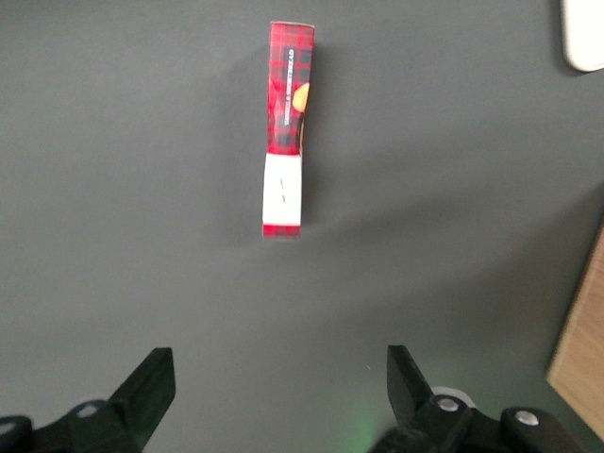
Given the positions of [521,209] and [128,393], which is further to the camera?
[521,209]

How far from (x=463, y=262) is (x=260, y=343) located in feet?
1.084

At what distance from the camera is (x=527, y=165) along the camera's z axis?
491 mm

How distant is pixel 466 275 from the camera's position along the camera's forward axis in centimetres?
54.5

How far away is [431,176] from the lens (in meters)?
0.490

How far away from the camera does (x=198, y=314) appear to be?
54.7 cm

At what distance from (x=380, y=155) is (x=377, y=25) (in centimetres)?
15.2

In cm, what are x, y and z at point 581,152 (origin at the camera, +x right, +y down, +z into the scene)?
(37.2, -10.6, 48.9)

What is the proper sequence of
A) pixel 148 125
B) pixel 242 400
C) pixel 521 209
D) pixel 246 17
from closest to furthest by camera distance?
pixel 246 17, pixel 148 125, pixel 521 209, pixel 242 400

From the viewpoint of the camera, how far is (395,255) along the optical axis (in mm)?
528

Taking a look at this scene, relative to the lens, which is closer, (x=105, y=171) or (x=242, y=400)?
(x=105, y=171)

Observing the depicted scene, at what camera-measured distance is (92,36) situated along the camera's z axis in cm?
41.5

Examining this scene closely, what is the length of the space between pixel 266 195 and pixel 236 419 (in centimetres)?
43.7

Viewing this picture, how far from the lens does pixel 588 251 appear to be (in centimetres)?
54.0

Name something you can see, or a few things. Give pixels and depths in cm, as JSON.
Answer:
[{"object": "cookie box", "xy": [285, 131], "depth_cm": 36.2}, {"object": "tray", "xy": [585, 39], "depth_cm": 43.8}]

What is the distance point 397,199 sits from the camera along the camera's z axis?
1.637 feet

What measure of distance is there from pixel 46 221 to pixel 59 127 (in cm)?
12.8

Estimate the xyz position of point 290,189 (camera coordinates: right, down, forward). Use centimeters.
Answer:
(-1.5, -4.4, 38.4)
